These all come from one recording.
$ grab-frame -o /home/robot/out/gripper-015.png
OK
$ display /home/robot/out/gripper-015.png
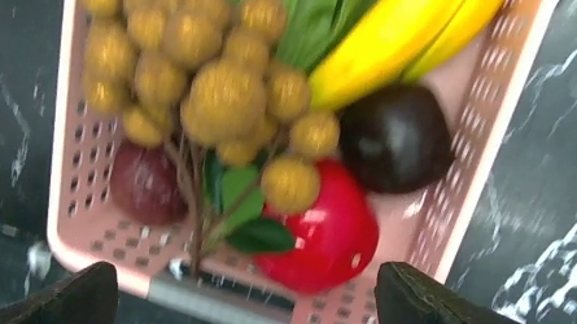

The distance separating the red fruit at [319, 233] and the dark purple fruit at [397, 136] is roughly six centimetres.
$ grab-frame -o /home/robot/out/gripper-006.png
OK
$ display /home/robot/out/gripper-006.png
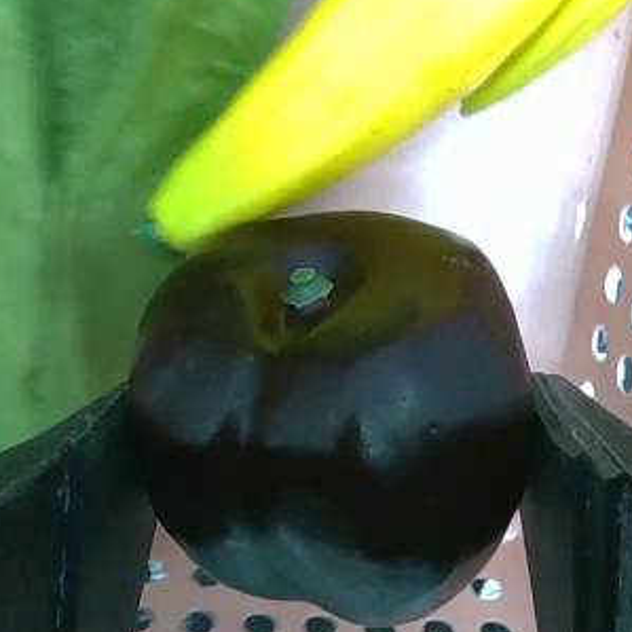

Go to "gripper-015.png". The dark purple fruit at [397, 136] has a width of five centimetres.
